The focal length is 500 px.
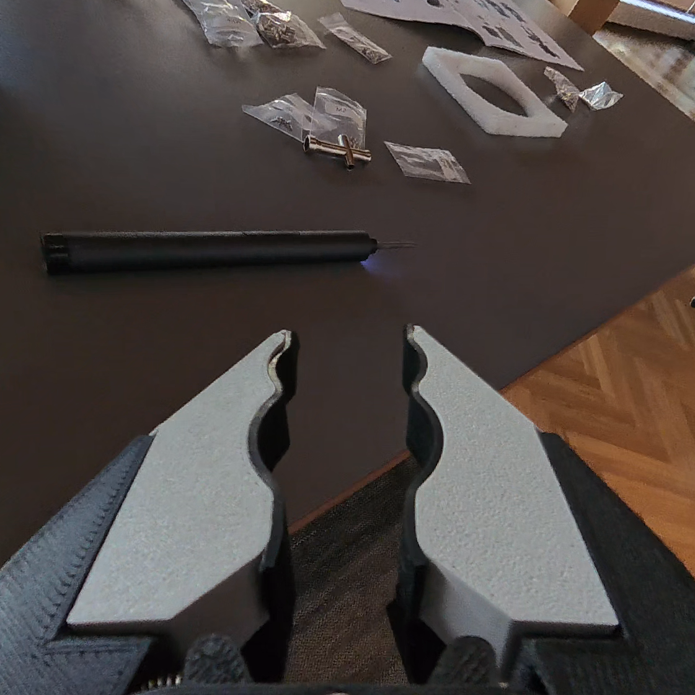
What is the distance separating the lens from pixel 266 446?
0.10 metres

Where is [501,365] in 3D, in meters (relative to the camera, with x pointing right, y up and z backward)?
(0.087, -0.012, -0.277)

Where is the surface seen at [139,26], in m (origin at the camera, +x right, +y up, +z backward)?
(-0.135, 0.206, -0.344)

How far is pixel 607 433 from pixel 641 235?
5.661ft

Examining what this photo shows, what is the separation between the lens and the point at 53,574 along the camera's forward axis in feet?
0.22

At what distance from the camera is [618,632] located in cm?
5.9

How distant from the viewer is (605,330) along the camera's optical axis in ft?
7.85

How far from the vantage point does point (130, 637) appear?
0.06 meters

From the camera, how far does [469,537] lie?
72 mm

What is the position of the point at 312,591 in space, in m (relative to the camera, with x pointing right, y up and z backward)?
(-0.076, -0.566, -1.106)

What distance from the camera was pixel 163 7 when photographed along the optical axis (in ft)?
1.22

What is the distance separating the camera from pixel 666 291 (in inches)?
113.65

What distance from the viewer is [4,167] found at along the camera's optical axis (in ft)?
0.75
